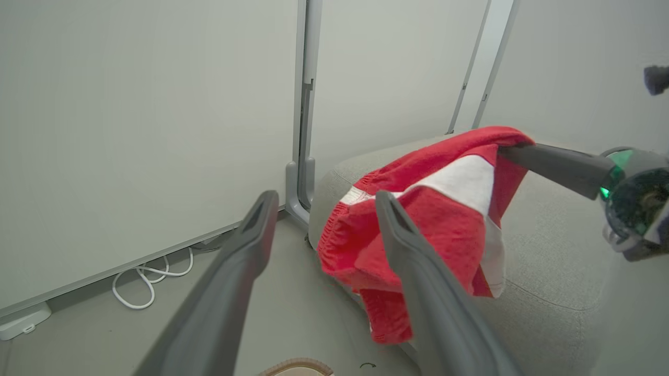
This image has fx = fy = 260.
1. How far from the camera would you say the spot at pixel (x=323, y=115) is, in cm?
84.8 cm
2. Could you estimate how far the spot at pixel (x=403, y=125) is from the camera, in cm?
118.6 cm
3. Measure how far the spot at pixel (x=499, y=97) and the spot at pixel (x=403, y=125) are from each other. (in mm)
527 mm
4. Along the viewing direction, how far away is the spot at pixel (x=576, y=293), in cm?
31.9 cm
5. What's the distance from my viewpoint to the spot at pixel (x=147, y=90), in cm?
50.9 cm
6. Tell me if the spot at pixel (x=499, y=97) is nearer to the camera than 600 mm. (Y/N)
N
